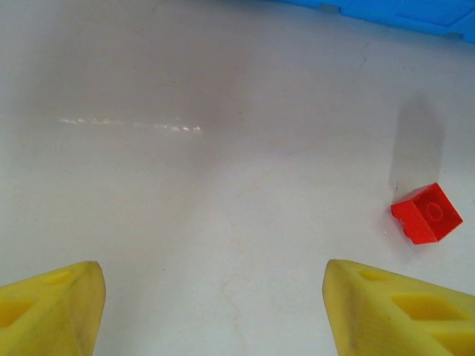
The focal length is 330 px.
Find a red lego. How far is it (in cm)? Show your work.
Location: (427, 216)
Edges: (404, 230), (448, 201)
Span in the image = sqrt((448 - 404)^2 + (230 - 201)^2) = 53 px
Physical span: about 3.5 cm
Depth = focal length * physical span / span in the image = 330 * 3.5 / 53 = 21.8 cm
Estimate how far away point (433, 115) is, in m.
0.284
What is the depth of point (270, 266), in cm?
19.7
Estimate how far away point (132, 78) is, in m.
0.218
